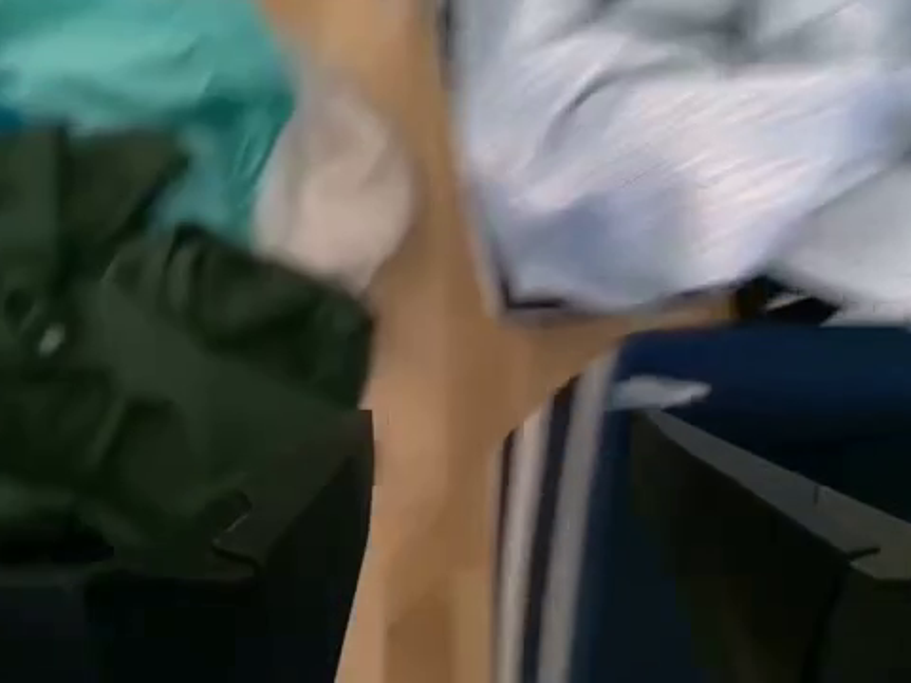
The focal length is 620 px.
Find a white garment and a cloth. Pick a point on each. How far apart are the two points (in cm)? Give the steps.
White garment: at (336, 190), depth ≈ 42.3 cm
Cloth: at (95, 367), depth ≈ 35.0 cm
Offset across the image ≈ 17.3 cm
Depth offset = 42.3 - 35.0 = 7.3 cm
Distance = √(offset across the image² + depth offset²) = √(17.3² + 7.3²) = 18.8 cm
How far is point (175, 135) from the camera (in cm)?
36.8
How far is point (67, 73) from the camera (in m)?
0.362
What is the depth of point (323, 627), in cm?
8.0
